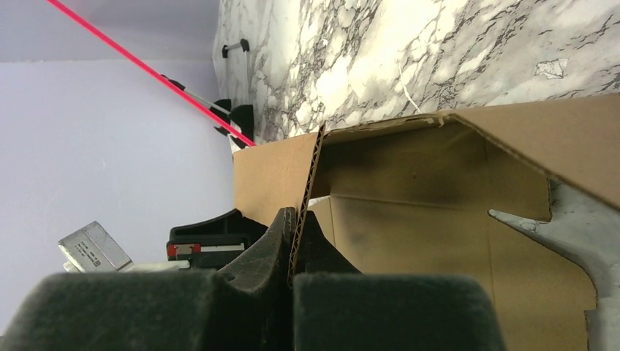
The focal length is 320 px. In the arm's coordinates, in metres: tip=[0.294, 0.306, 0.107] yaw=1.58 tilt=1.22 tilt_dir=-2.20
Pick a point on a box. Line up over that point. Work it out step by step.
Box: at (414, 173)
Spot straight below the gripper: (436, 191)
Offset right in the picture: about -0.015 m
Offset up in the picture: about 0.008 m
Picture right, in the arm's axes = (cos(yaw), sin(yaw)) = (cos(1.58), sin(1.58)) = (-0.009, 1.000)
Picture up, in the arm's axes = (-sin(yaw), cos(yaw)) = (-1.000, -0.009)
Move = offset right * picture right + offset up * picture up = -0.015 * (-0.009, 1.000) + 0.008 * (-1.000, -0.009) = (-0.008, -0.015) m
New position = tip + move = (0.294, 0.306) + (-0.008, -0.015) = (0.286, 0.291) m
Length of the move = sqrt((-0.008)^2 + (-0.015)^2) = 0.017 m
Lined up already (within 0.02 m)? 0.017 < 0.02, so yes
